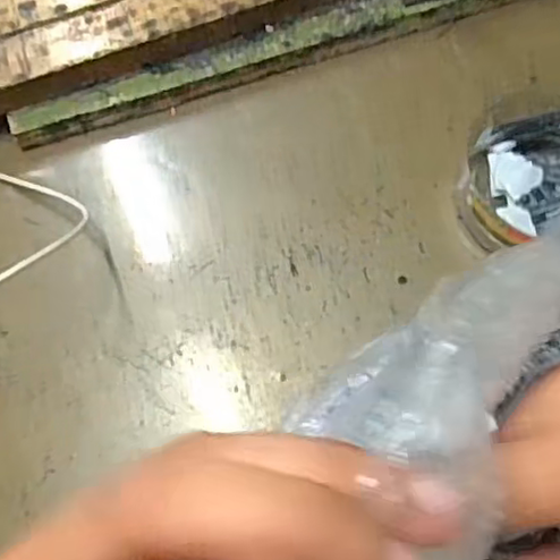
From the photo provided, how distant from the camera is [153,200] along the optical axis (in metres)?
0.44

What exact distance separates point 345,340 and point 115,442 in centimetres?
12.9

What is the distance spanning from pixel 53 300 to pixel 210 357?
0.315ft

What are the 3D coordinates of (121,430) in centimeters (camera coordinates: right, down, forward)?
(-8.1, 7.5, 38.9)

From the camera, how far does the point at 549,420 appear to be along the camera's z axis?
0.581 feet

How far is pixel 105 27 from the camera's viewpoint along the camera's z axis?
440 millimetres

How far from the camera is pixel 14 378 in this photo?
403mm

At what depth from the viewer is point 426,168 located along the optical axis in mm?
435

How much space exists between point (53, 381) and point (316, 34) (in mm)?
260

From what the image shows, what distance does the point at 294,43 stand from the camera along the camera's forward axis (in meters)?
0.46

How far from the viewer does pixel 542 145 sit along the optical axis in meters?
0.42

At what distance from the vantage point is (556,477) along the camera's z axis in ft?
0.56

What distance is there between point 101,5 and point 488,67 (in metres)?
0.25

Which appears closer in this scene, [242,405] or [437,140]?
[242,405]

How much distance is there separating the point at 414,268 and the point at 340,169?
7.7cm

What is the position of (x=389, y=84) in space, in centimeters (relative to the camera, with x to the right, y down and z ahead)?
(7.0, -12.6, 46.3)

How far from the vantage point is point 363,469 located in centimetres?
12.7

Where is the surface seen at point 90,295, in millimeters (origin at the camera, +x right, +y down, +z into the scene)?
(-106, 7, 418)

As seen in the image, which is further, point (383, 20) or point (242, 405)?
point (383, 20)

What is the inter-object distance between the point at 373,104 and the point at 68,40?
19.1 cm
